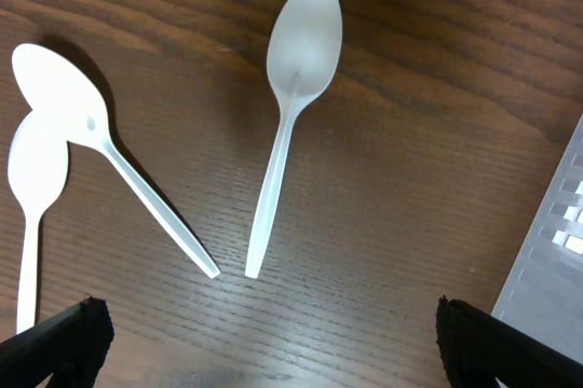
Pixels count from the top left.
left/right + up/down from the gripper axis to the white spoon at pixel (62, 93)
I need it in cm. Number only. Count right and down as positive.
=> (-11.6, -3.8)
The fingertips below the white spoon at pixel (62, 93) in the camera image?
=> yes
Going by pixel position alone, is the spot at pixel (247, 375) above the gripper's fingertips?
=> no
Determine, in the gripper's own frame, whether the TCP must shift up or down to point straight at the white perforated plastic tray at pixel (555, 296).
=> down
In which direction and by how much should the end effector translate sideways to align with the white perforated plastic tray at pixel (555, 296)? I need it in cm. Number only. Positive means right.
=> 14.5
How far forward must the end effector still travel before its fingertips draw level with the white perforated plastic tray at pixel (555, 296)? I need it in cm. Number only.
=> 6.4
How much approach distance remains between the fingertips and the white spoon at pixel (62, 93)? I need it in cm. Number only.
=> 13.0
